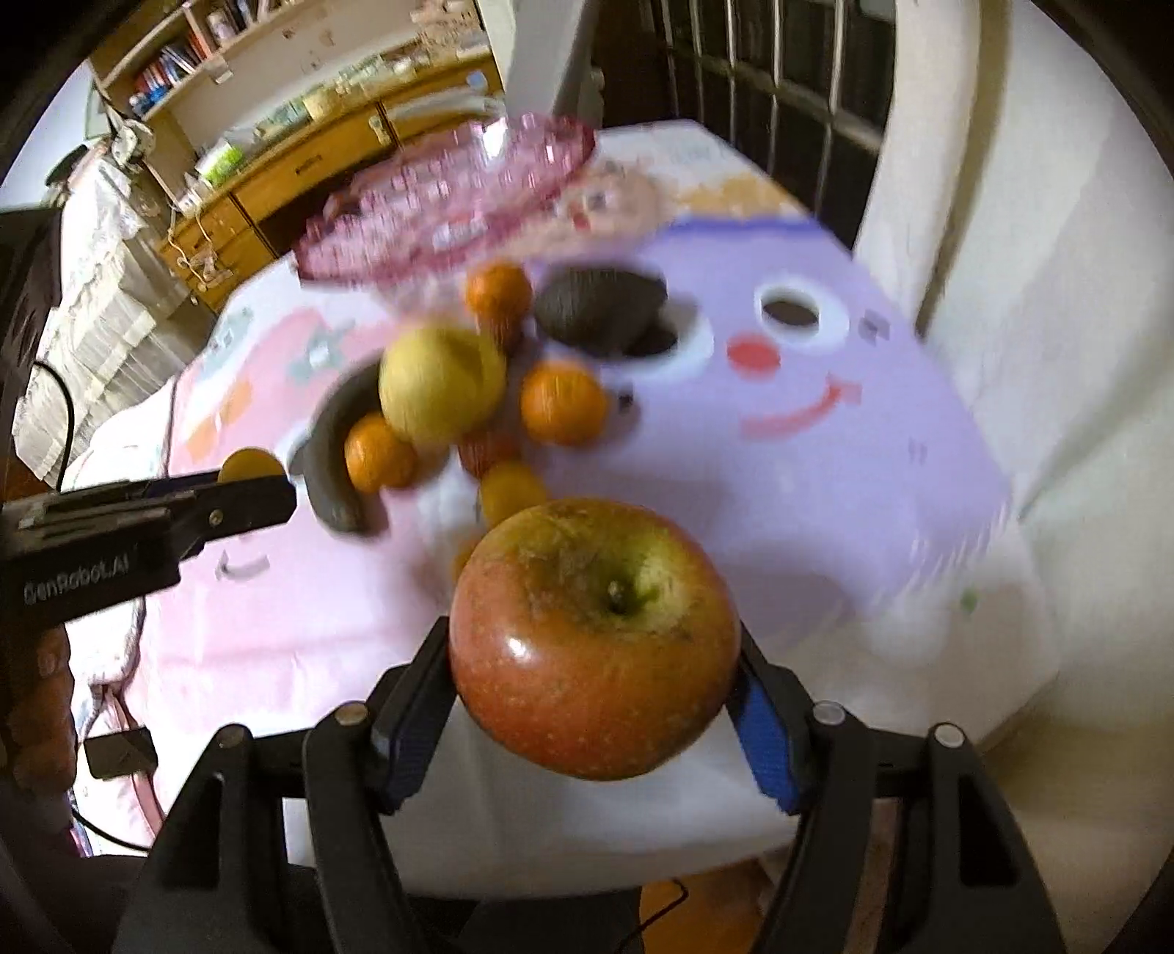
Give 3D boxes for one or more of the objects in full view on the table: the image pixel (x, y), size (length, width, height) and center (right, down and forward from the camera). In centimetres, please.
1. dark green avocado: [596, 312]; [7.2, 4.0, 5.1]; [1.0, -8.6, 24.1] cm

